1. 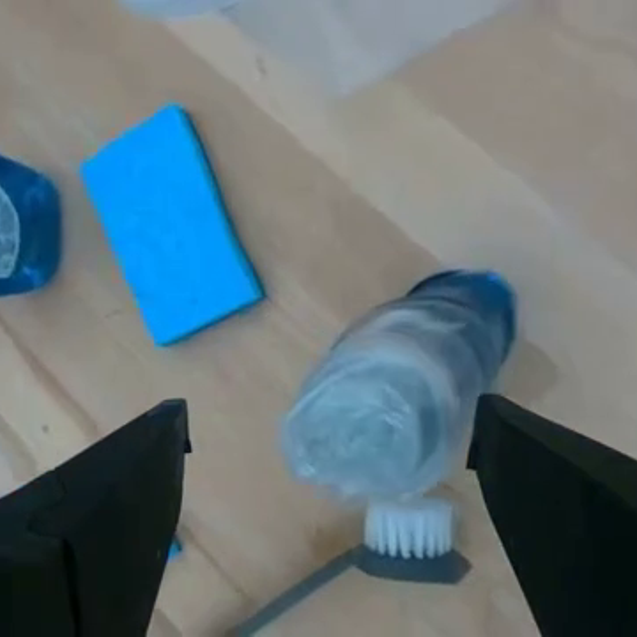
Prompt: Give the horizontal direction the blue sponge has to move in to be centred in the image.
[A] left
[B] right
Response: B

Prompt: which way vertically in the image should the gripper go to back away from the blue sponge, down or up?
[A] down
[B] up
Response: A

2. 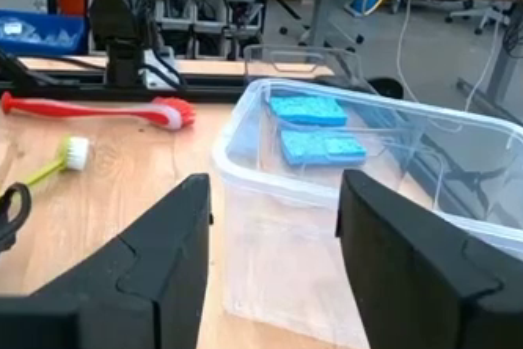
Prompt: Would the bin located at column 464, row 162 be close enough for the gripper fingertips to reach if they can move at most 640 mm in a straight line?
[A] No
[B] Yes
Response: B

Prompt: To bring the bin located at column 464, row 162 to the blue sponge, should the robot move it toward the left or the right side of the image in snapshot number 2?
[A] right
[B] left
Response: B

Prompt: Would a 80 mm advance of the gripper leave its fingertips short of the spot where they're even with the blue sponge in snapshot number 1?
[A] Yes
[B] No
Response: A

